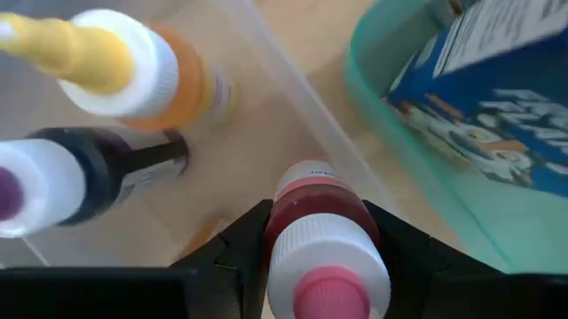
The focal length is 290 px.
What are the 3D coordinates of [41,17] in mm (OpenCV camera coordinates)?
(-142, -84, 164)

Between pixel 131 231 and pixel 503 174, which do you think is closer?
pixel 503 174

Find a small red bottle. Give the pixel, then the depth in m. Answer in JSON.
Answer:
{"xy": [324, 257], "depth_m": 0.060}

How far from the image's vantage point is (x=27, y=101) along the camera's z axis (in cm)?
17.1

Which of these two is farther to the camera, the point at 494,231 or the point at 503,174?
the point at 494,231

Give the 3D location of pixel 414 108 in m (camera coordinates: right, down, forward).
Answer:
(0.056, -0.024, 0.126)

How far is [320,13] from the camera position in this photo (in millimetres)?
160

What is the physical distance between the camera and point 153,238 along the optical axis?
18.1cm

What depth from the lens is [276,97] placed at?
0.547 ft

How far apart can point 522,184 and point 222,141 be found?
150 mm

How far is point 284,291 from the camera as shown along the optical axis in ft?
0.205

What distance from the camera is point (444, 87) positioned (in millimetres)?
91

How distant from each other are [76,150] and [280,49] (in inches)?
4.46

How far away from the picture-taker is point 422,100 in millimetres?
111

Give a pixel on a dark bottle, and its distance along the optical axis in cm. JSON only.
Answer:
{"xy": [80, 173], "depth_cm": 8.8}

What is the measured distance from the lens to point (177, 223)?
0.179 meters

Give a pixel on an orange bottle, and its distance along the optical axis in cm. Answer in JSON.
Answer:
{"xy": [142, 71], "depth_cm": 7.2}

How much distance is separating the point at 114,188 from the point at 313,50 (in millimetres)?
122
